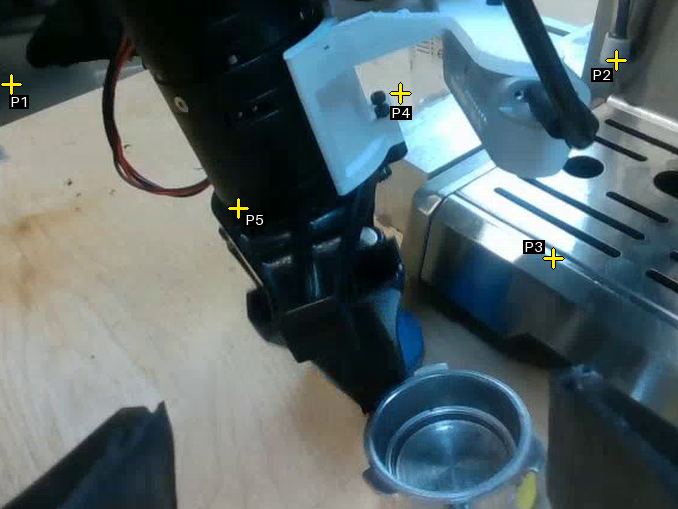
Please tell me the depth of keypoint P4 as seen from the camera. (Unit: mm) 529 millimetres
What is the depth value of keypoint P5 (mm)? 246 millimetres
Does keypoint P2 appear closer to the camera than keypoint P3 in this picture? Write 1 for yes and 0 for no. 0
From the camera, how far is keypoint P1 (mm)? 2201 millimetres
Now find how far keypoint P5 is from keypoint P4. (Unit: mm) 311 millimetres
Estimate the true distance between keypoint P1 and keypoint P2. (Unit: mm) 2186 millimetres
